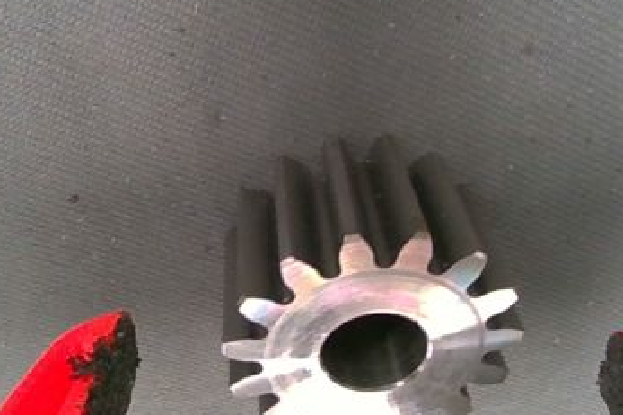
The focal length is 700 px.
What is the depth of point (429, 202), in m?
0.098
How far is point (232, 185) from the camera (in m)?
0.108
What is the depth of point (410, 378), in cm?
9.4
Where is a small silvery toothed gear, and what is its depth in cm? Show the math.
Position in the image: (363, 318)
Edges: (231, 360), (477, 232)
Span in the image = √((477 − 231)² + (360 − 232)²) = 277 px
Real span ≈ 3.5 cm
Distance = focal length × real span ÷ span in the image = 700 × 3.5 ÷ 277 = 8.8 cm
